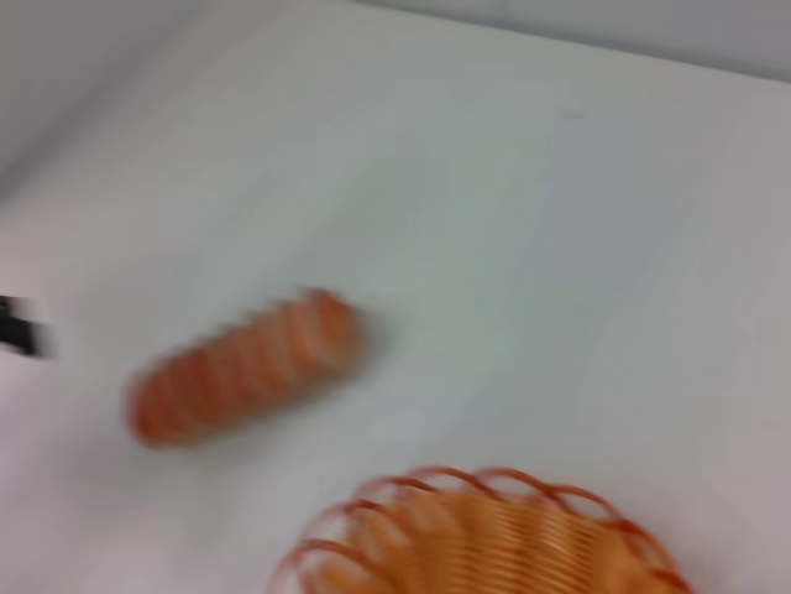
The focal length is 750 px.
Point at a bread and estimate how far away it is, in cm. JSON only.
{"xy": [241, 368], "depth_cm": 40.3}
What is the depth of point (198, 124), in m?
0.654
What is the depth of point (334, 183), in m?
0.529
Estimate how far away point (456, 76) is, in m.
0.540
